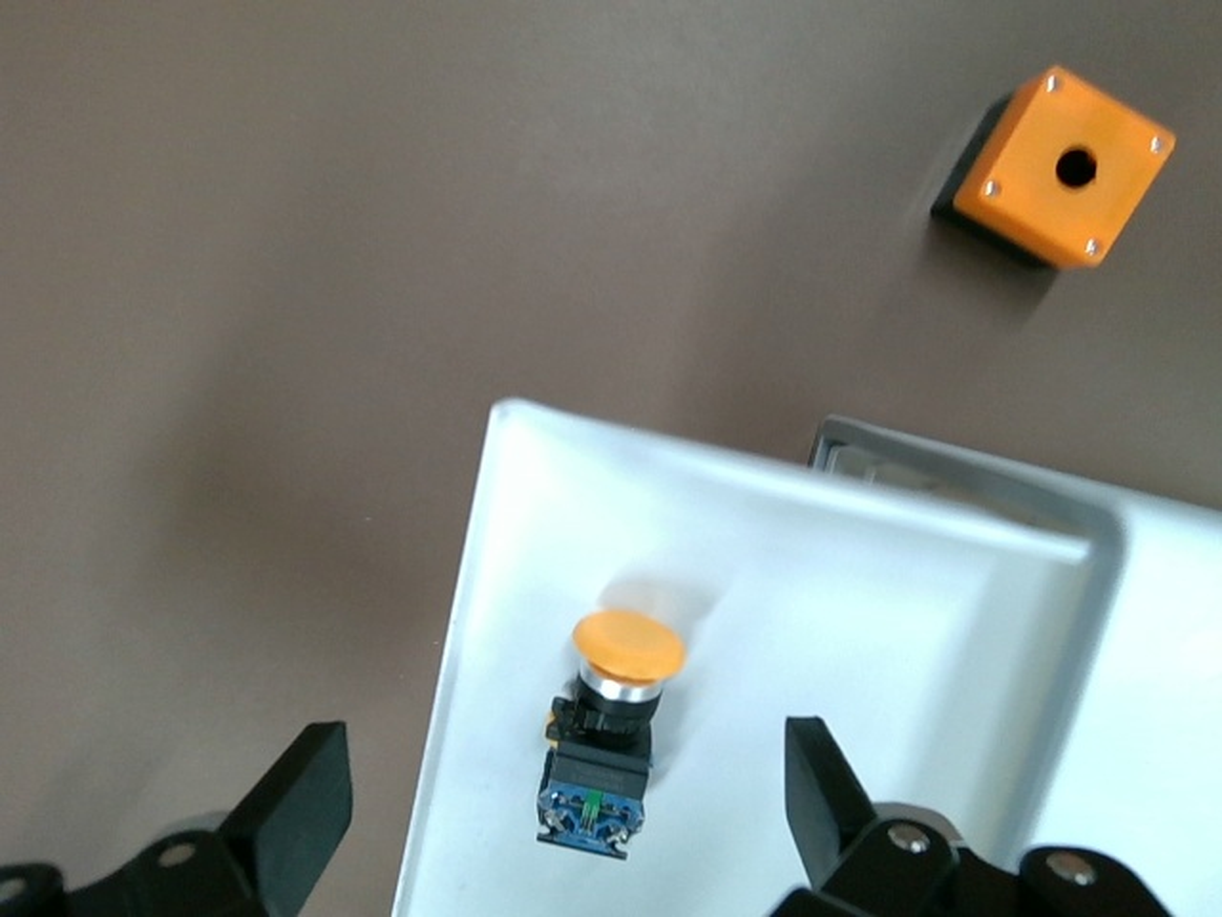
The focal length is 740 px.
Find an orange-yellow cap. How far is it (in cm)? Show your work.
Pixel: (625, 644)
Endpoints: (580, 622), (677, 671)
Apparent size = √((677 − 580)² + (671 − 622)²) = 109 px
Physical size ≈ 3.7 cm
Distance from the camera = focal length × physical size / apparent size = 740 × 3.7 / 109 = 25.1 cm
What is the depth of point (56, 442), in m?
0.47
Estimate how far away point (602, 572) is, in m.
0.26
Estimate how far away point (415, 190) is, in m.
0.44
